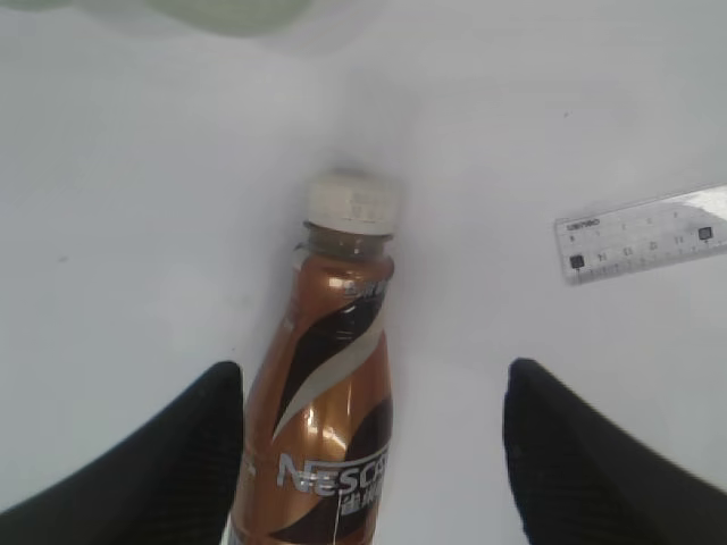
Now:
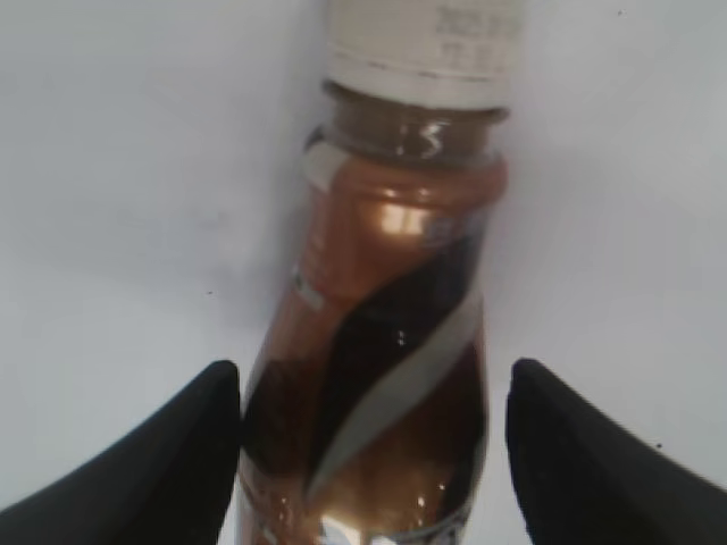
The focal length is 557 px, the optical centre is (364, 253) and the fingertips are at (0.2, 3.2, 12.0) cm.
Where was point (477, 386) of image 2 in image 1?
[381, 379]
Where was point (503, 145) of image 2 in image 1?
[392, 253]
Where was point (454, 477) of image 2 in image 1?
[368, 430]
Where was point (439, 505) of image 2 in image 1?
[359, 447]
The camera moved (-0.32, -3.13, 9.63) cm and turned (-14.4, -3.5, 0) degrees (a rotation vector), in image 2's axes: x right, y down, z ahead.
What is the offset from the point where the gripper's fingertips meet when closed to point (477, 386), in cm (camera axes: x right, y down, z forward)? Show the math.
Match in image 1: (381, 379)
Lens distortion: small
Without the rotation = (381, 379) rotated by (14.4, 3.5, 0) degrees = (415, 237)
Disparity in y = 237 − 386 = -149 px
Pixels from centre = 237 − 253 = -16 px
Depth = (focal length × move down − pixels from centre × move ahead) / disparity = (557 × (-3.13) − (-16) × 9.63) / (-149) = (-1743.41 − (-154.08)) / (-149) = -1589.33 / (-149) = 10.7 cm
Right of the camera = (x − centre x) × depth / focal length = (477 − 364) × 10.7 / 557 = 2.2 cm
Down from the camera = (y − centre y) × depth / focal length = (386 − 253) × 10.7 / 557 = 2.6 cm
Offset = (right, down, depth) − fingertips = (2.2, 2.6, 10.7) − (0.2, 3.2, 12.0) = (2.0, -0.6, -1.3) cm
Between the fingers? maybe
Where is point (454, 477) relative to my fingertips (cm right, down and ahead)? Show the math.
Match in image 1: (368, 430)
Lens distortion: small
Without the rotation = (368, 430) rotated by (14.4, 3.5, 0) degrees = (401, 285)
Disparity in y = 285 − 477 = -192 px
Pixels from centre = 285 − 253 = 32 px
Depth = (focal length × move down − pixels from centre × move ahead) / disparity = (557 × (-3.13) − 32 × 9.63) / (-192) = (-1743.41 − 308.16) / (-192) = -2051.57 / (-192) = 10.7 cm
Right of the camera = (x − centre x) × depth / focal length = (454 − 364) × 10.7 / 557 = 1.7 cm
Down from the camera = (y − centre y) × depth / focal length = (477 − 253) × 10.7 / 557 = 4.3 cm
Offset = (right, down, depth) − fingertips = (1.7, 4.3, 10.7) − (0.2, 3.2, 12.0) = (1.5, 1.1, -1.3) cm
Between the fingers? yes
